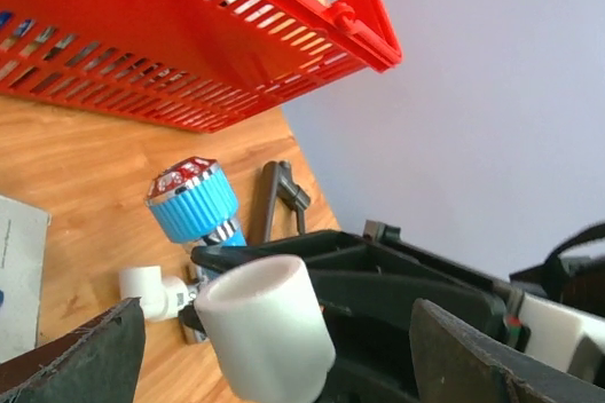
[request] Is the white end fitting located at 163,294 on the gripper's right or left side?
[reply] Left.
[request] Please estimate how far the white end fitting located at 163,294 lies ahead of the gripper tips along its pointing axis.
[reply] 14.7 centimeters.
